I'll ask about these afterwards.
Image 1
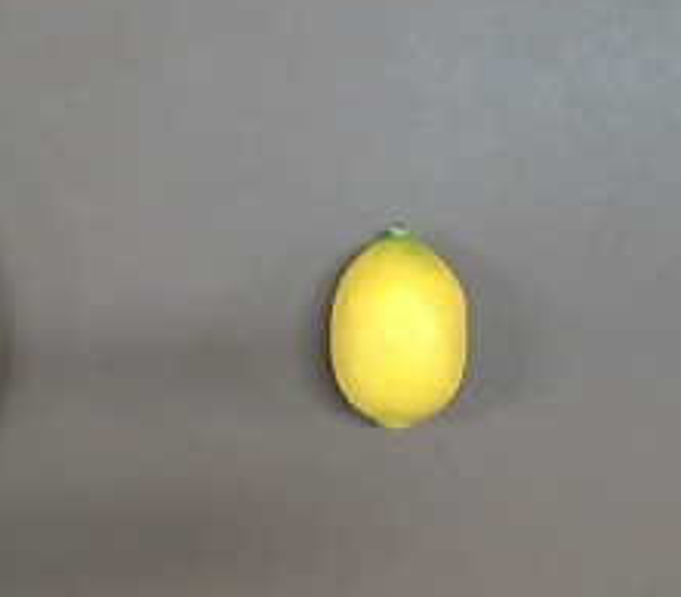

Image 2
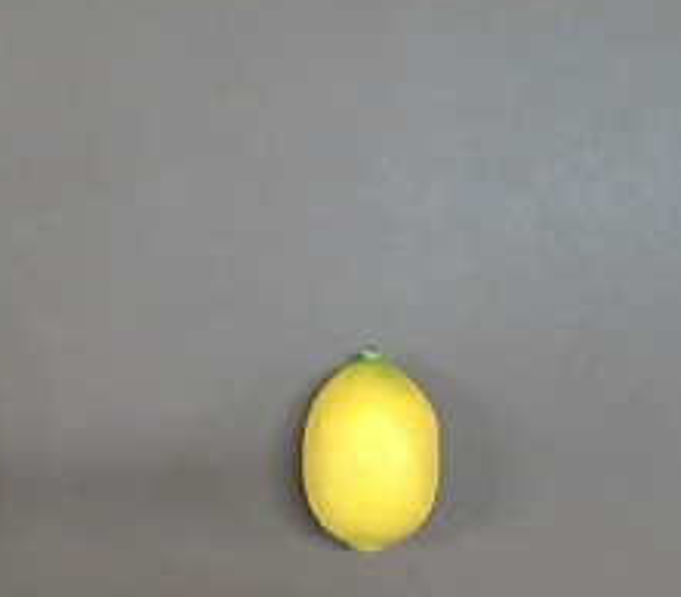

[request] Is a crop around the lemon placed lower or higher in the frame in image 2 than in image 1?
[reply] Lower
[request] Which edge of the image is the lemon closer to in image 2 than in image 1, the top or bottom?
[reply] Bottom
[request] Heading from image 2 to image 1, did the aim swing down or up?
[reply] Down
